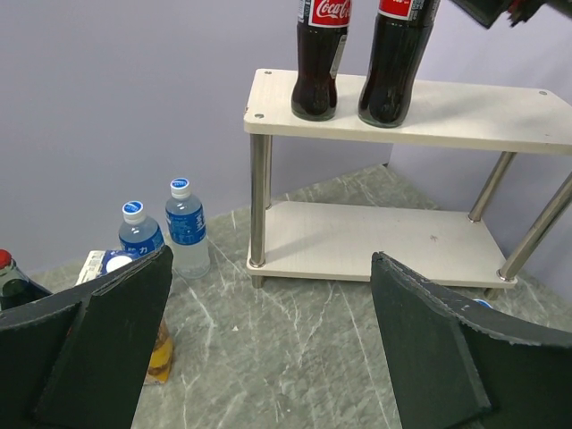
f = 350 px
Reading the objects left to right like words in a sentence, does the cola bottle at (19, 290) come after or before the Coca-Cola bottle at (323, 18)?
=> before
If a vertical crop line were drawn between the Coca-Cola bottle at (323, 18) and the cola bottle at (19, 290), which side, left or right, should you keep to retain the cola bottle at (19, 290)?
=> left
